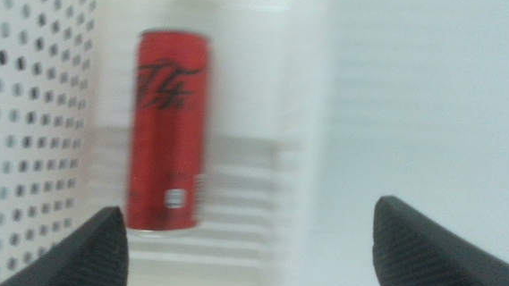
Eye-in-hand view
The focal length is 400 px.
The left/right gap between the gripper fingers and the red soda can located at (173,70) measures 4.8cm left.
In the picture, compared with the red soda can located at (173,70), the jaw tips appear lower.
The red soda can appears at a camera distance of 26.2cm.
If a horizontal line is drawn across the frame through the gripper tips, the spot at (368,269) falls below it.
